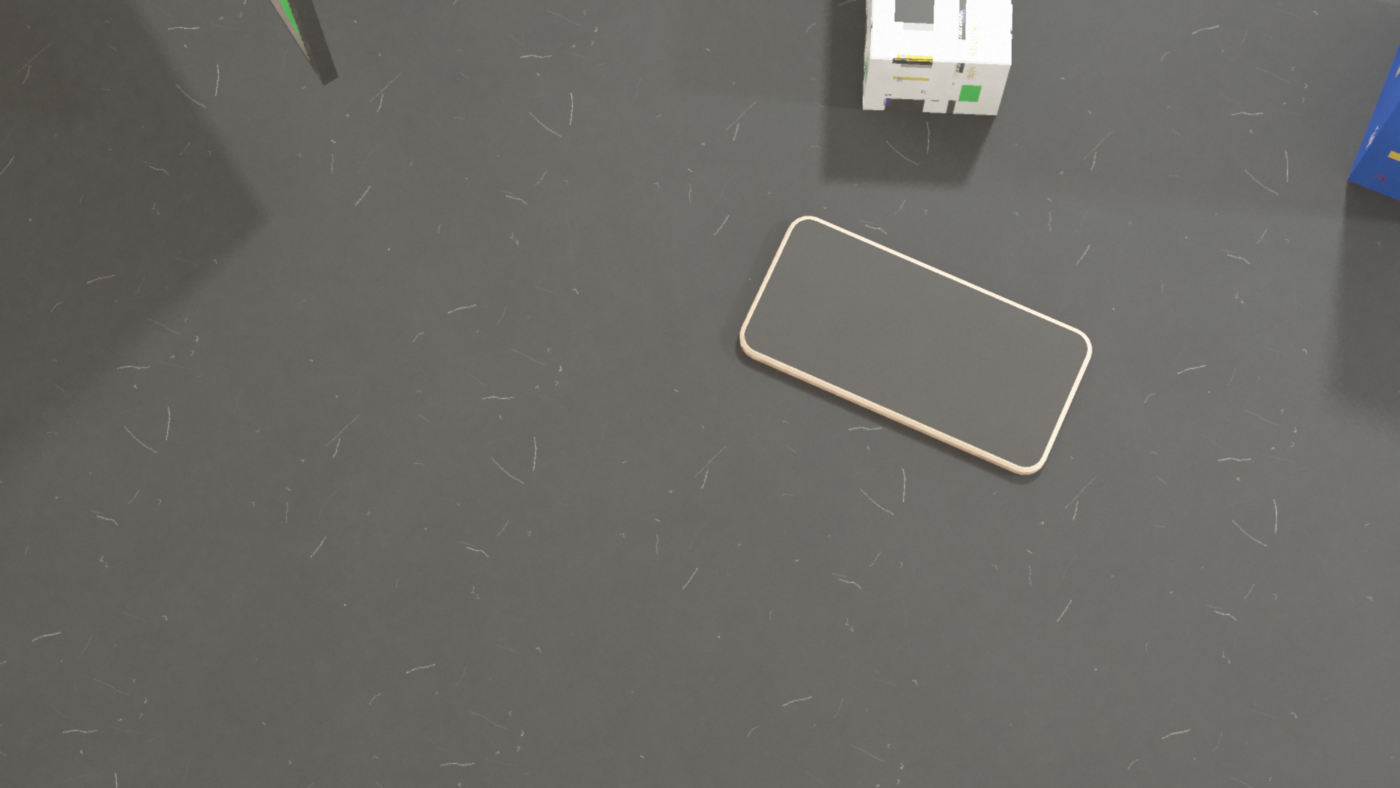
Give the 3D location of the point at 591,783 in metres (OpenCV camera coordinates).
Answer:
(-0.051, 0.181, 1.274)

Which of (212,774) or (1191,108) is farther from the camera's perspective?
(1191,108)

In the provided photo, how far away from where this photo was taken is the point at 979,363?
131.9 cm

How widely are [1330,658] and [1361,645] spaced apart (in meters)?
0.016

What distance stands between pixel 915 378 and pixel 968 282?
0.059 metres

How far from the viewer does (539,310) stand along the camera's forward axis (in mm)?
1335

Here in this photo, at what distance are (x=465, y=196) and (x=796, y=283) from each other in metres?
0.170

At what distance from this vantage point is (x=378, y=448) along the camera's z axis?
1.317 metres

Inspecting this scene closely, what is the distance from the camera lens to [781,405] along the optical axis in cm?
132.2

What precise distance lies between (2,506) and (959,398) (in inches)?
18.18

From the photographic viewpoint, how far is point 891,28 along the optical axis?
130.1 cm

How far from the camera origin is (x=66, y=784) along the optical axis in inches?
50.17

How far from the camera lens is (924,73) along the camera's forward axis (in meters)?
1.312

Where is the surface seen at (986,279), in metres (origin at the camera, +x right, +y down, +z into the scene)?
(0.140, -0.056, 1.338)

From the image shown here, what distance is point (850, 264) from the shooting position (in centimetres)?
133.2

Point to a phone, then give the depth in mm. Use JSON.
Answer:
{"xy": [916, 345], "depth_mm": 1321}
